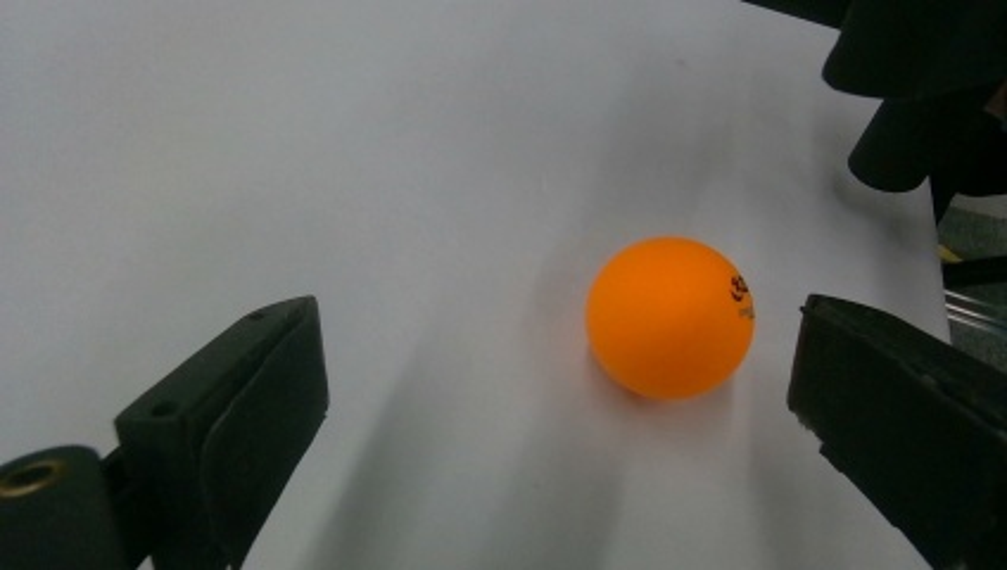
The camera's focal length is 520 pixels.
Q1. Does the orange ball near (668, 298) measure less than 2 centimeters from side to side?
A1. no

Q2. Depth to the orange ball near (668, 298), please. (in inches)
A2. around 4.5 inches

